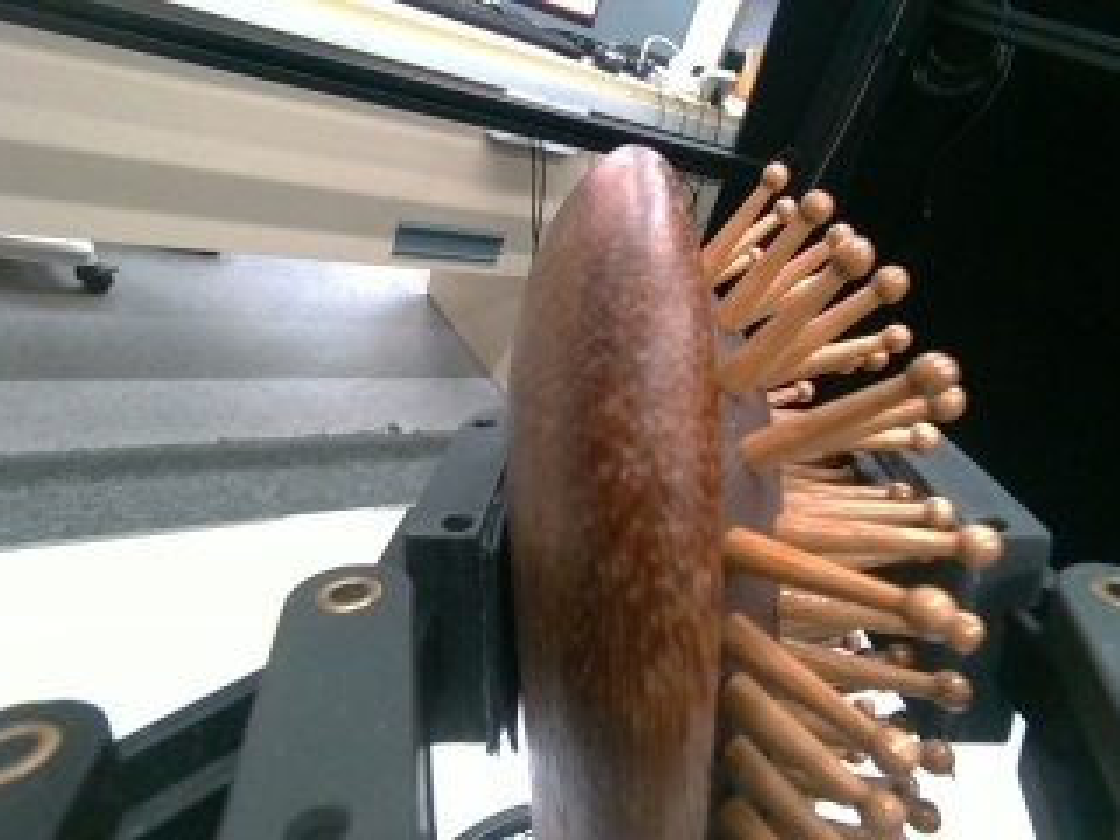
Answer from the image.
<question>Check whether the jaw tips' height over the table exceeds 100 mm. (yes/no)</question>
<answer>Yes.</answer>
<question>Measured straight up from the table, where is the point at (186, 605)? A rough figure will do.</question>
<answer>0 mm.</answer>
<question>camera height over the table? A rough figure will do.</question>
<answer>238 mm.</answer>
